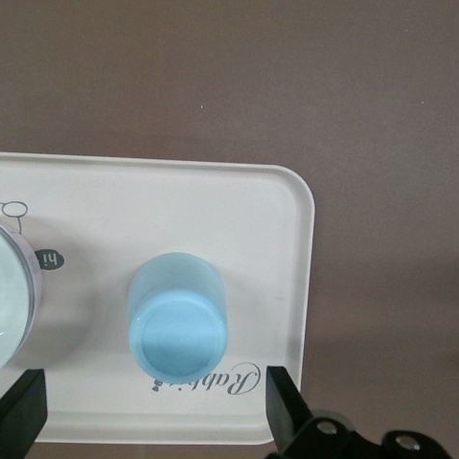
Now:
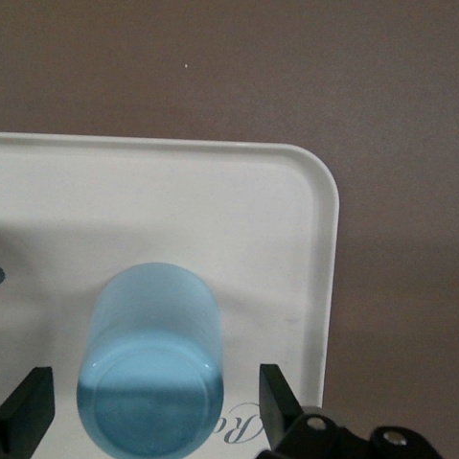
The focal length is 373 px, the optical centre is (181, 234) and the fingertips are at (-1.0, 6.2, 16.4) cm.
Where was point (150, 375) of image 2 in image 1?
[179, 320]
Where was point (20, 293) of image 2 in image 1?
[76, 274]
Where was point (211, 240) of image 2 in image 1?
[218, 236]
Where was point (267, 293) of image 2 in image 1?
[261, 277]
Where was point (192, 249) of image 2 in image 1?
[204, 243]
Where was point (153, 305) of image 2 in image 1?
[179, 277]
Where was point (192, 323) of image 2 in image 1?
[206, 289]
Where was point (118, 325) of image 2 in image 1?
[156, 288]
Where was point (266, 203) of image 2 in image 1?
[260, 209]
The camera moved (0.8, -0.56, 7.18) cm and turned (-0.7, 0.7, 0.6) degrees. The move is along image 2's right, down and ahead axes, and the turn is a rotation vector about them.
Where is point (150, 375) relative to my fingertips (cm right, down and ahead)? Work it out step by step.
In image 1: (179, 320)
Lens distortion: small
Corrected for the turn = (179, 320) rotated by (0.7, -0.7, -0.6) degrees = (175, 315)
Disparity in y = 315 - 375 = -60 px
Pixels from centre = 315 - 234 = 81 px
Depth = (focal length × move down - pixels from centre × move ahead) / disparity = (373 × (-0.56) - 81 × 7.18) / (-60) = (-208.88 - 581.58) / (-60) = -790.46 / (-60) = 13.2 cm
Right of the camera = (x - centre x) × depth / focal length = (150 - 181) × 13.2 / 373 = -1.1 cm
Down from the camera = (y - centre y) × depth / focal length = (375 - 234) × 13.2 / 373 = 5.0 cm
Offset = (right, down, depth) - fingertips = (-1.1, 5.0, 13.2) - (-1.0, 6.2, 16.4) = (-0.1, -1.2, -3.2) cm
Would the fingertips close on that exact spot? maybe
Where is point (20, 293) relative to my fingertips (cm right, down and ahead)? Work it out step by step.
In image 1: (76, 274)
Lens distortion: small
Corrected for the turn = (76, 274) rotated by (0.7, -0.7, -0.6) degrees = (72, 271)
Disparity in x = 72 - 20 = 52 px
Pixels from centre = 72 - 181 = -109 px
Depth = (focal length × move right - pixels from centre × move ahead) / disparity = (373 × 0.8 - (-109) × 7.18) / 52 = (298.4 - (-782.62)) / 52 = 1081.02 / 52 = 20.8 cm
Right of the camera = (x - centre x) × depth / focal length = (20 - 181) × 20.8 / 373 = -9.0 cm
Down from the camera = (y - centre y) × depth / focal length = (293 - 234) × 20.8 / 373 = 3.3 cm
Offset = (right, down, depth) - fingertips = (-9.0, 3.3, 20.8) - (-1.0, 6.2, 16.4) = (-8.0, -2.9, 4.4) cm
Would the fingertips close on that exact spot? no
